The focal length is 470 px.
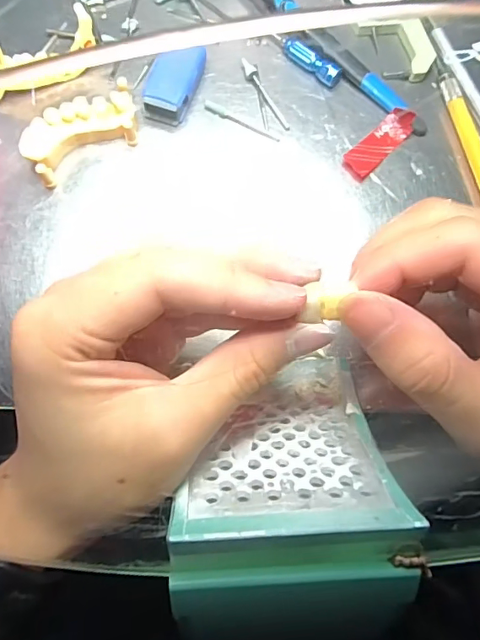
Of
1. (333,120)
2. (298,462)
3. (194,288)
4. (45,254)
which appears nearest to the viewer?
(194,288)

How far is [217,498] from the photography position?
158mm

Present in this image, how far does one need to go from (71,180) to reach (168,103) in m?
0.064

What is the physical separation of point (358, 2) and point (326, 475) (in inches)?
10.32

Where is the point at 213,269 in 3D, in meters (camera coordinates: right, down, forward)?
(-0.008, -0.015, 0.140)

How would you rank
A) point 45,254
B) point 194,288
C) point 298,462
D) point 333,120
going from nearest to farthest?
point 194,288
point 298,462
point 45,254
point 333,120

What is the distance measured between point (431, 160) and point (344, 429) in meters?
0.155

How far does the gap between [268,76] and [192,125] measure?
5.2 centimetres

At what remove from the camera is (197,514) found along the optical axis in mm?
150

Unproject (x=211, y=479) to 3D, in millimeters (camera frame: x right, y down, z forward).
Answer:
(-10, 53, 165)

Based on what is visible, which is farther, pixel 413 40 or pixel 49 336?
pixel 413 40

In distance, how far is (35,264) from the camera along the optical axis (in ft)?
0.741

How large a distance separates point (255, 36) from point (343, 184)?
4.32 inches

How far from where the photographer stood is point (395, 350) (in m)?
0.141

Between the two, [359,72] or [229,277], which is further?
[359,72]

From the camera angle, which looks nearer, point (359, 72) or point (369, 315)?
point (369, 315)

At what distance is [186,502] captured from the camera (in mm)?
156

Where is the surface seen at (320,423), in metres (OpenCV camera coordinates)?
(0.033, 0.041, 0.195)

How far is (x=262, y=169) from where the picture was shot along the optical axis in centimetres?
24.4

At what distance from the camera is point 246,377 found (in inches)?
5.96

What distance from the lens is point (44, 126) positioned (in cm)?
22.7

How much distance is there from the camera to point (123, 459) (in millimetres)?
147

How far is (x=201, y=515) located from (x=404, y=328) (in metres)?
0.083
